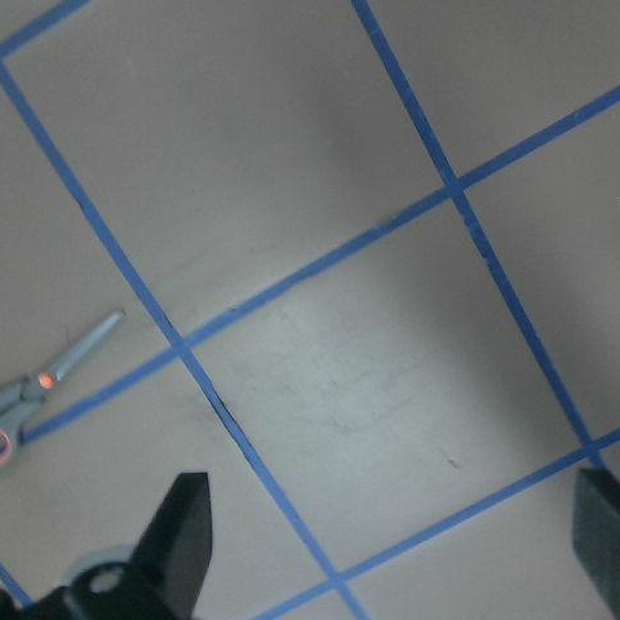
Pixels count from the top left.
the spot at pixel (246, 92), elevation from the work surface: 0.000m.
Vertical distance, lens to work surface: 0.450m.
